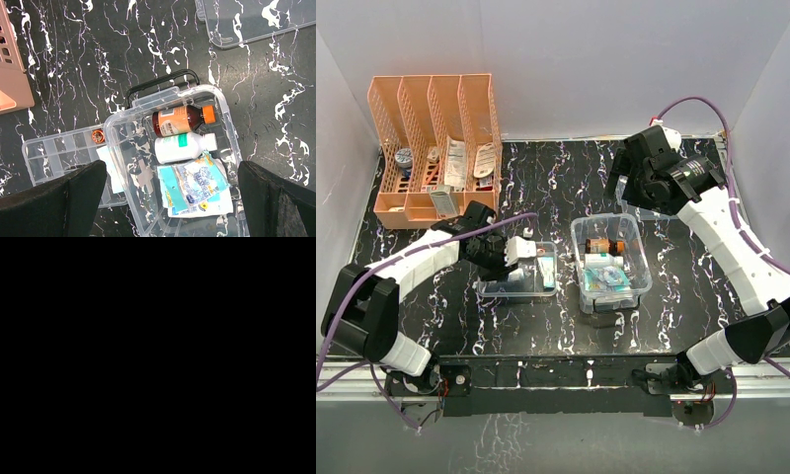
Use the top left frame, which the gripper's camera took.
> What's the left-right separation from the fingertips to the dark handle located at <163, 78> (millimetres)?
Left 17 millimeters
> How far am I from the small round tin located at <98, 136>, measured at the fingertips (millimetres)?
Around 320 millimeters
> So is the white bottle located at <183, 146> left of the fingers, or right of them?
Right
> how far sideways is the brown bottle located at <180, 119> from the tool tip
In millimetres, please.
Right 6 millimeters
> Is the gripper going to be short of the white bottle located at <183, 146> even after moving 300 millimeters in the direction it points?
No
